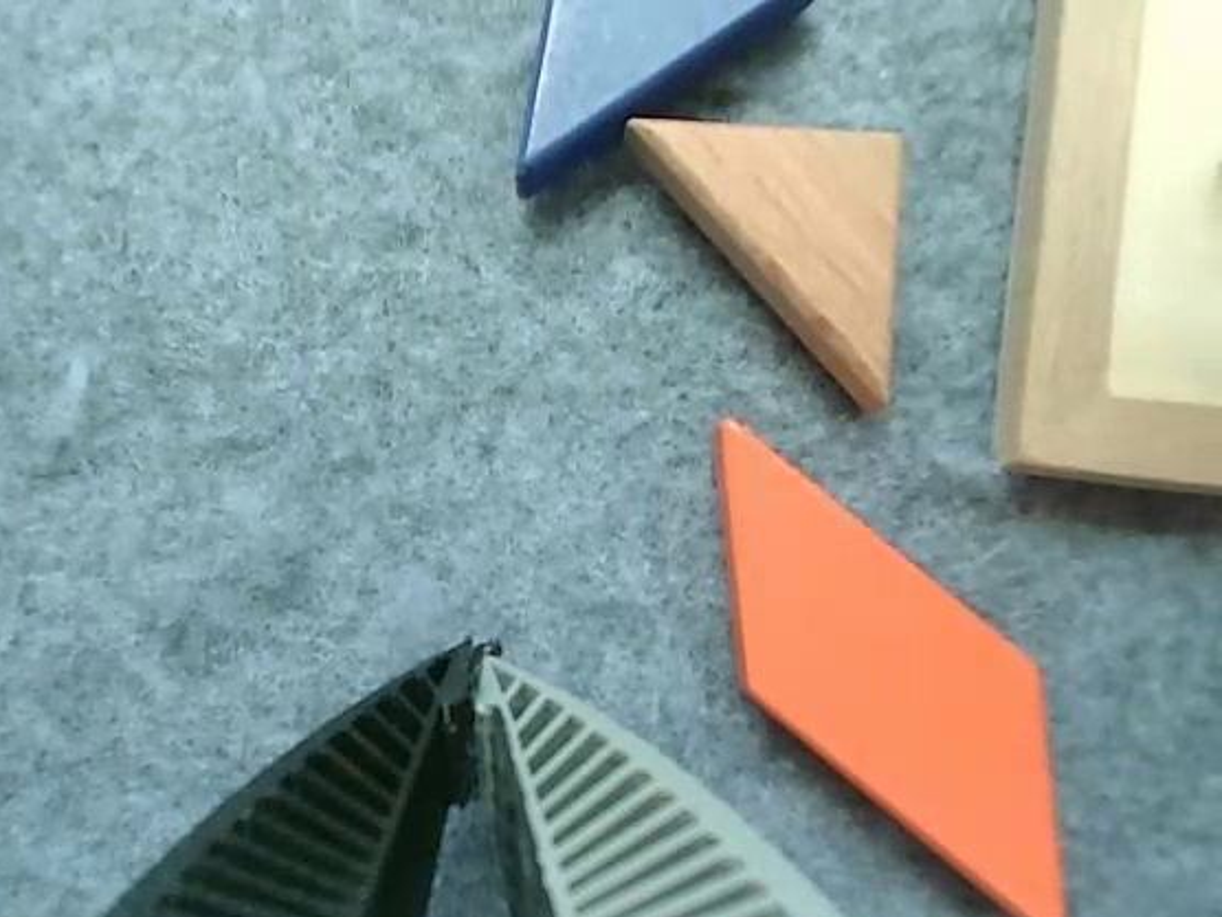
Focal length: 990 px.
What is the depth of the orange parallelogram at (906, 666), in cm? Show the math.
Real size ≈ 2.5 cm
Edge pixels: (828, 761), (960, 601)
Size in pixels = √((960 − 828)² + (761 − 601)²) = 207 px
Depth = focal length × real size / size in pixels = 990 × 2.5 / 207 = 12.0 cm
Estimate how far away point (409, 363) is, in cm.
13.4
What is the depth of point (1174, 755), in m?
0.13
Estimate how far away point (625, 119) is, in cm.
12.7
